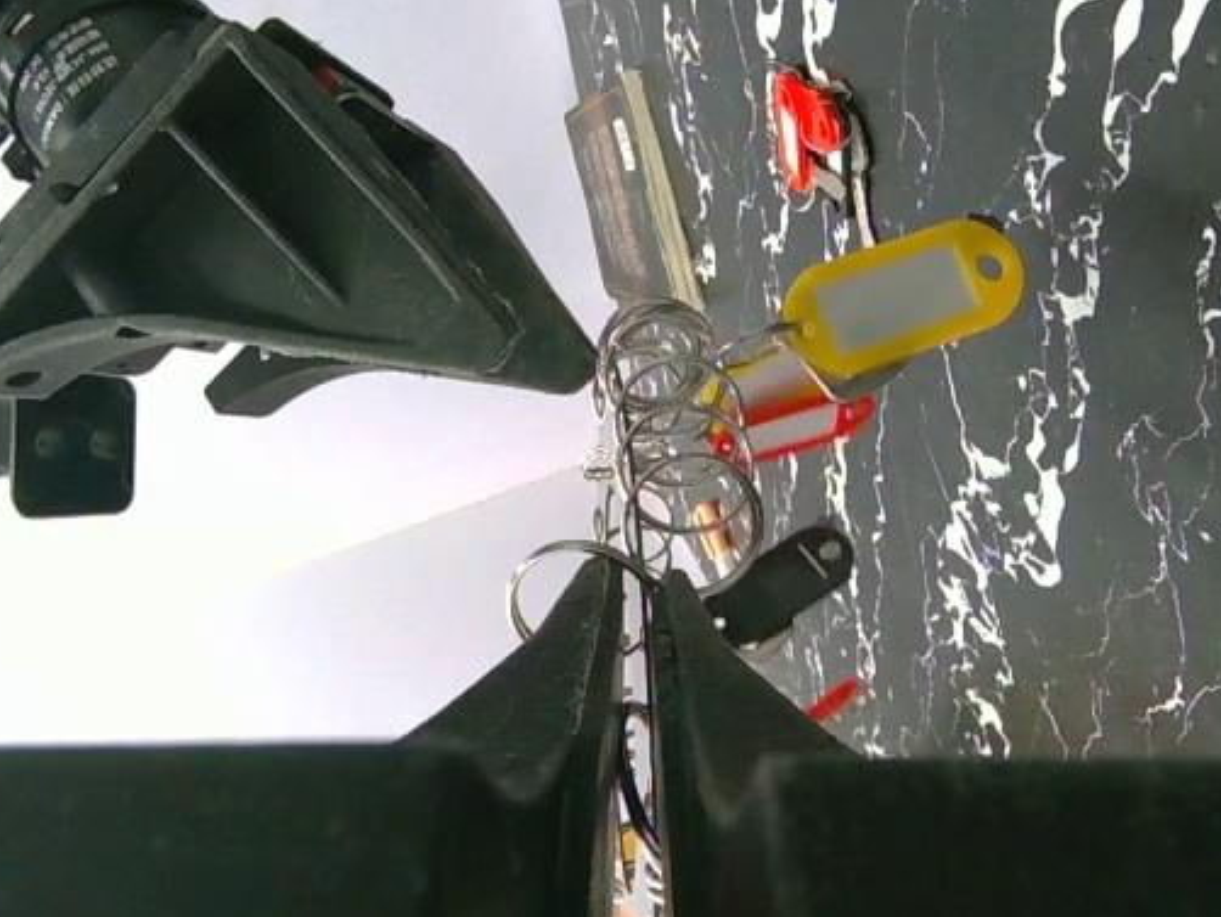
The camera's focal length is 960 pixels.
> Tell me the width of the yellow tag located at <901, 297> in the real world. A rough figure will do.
0.02 m
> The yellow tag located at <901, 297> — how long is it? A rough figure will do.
0.04 m
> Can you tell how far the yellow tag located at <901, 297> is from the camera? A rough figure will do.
0.17 m
